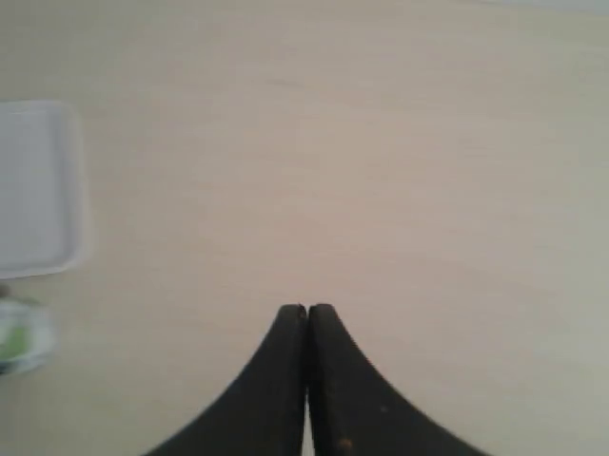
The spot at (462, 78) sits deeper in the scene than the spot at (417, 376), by 10.9cm.
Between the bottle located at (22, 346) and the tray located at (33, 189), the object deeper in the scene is the tray.
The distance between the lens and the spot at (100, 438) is 42.3cm.
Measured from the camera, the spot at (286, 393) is 7.7cm away.
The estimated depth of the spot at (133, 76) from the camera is 54.1cm.
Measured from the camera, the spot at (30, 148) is 50.3cm away.
